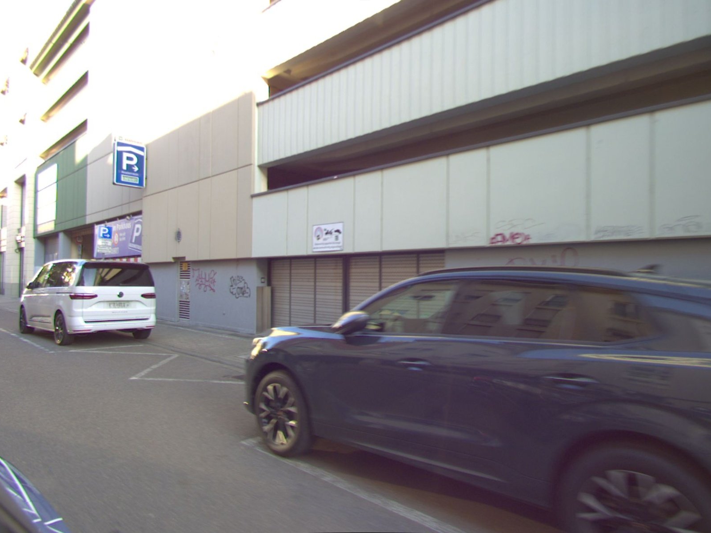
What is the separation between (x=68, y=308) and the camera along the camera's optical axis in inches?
381

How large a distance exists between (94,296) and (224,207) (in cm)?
413

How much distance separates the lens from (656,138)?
214 inches

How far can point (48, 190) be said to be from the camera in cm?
2719

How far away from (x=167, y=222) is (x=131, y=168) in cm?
279

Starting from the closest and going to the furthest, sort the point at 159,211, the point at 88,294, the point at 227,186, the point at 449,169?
the point at 449,169 < the point at 88,294 < the point at 227,186 < the point at 159,211

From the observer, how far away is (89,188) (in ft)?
71.0

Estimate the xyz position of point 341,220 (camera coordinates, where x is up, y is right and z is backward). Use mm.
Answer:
(934, -290, -9334)

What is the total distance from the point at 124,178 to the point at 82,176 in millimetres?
8402

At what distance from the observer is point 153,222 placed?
52.8 ft

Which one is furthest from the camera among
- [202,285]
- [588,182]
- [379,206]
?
[202,285]

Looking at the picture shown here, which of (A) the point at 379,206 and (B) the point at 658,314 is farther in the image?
(A) the point at 379,206

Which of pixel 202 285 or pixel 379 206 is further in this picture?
pixel 202 285

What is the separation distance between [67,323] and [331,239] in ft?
19.2

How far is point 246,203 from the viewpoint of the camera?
38.9ft

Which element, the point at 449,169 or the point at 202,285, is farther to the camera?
the point at 202,285

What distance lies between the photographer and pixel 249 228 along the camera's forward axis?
11.8 m

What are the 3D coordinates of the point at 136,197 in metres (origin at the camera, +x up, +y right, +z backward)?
(2.61, -8.53, -17.51)

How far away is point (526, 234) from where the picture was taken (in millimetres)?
6549

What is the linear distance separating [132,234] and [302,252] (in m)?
10.9

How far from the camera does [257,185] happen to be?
38.9ft

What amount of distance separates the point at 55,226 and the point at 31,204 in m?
5.70

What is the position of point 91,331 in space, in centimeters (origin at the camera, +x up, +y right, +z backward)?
(-136, -567, -970)
